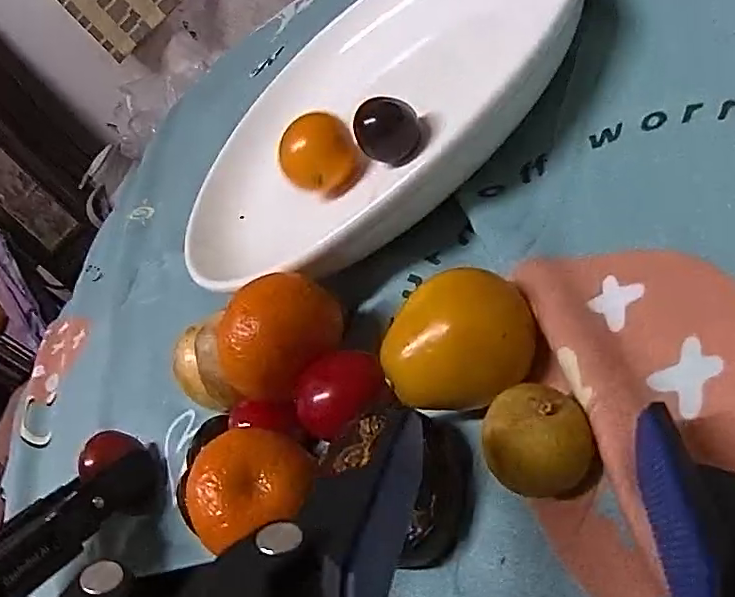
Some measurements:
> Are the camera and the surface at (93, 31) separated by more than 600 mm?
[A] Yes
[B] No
A
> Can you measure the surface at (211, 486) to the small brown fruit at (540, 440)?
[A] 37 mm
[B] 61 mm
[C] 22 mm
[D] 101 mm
D
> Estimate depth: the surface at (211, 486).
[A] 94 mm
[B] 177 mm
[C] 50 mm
B
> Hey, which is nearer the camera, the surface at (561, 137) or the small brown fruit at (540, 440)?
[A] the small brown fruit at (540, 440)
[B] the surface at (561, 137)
A
